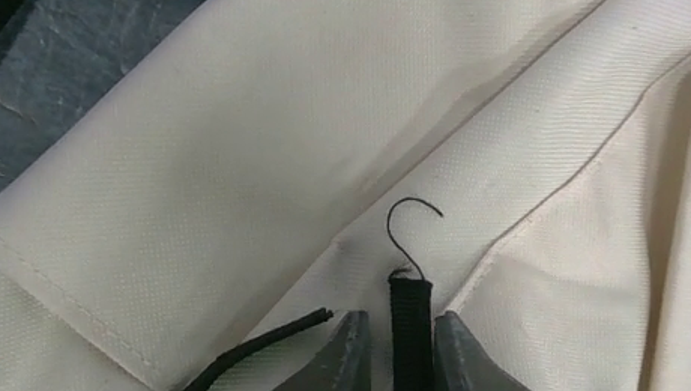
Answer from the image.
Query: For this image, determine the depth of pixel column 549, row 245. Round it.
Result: 16 cm
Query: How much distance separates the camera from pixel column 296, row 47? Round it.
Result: 15 cm
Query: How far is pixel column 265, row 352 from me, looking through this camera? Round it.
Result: 14 cm
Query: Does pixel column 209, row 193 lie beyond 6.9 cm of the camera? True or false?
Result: true
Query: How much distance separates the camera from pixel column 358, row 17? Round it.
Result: 15 cm
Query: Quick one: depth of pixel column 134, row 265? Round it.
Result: 14 cm
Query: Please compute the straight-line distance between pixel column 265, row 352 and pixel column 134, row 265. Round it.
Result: 3 cm
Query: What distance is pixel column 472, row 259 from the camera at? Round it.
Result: 15 cm
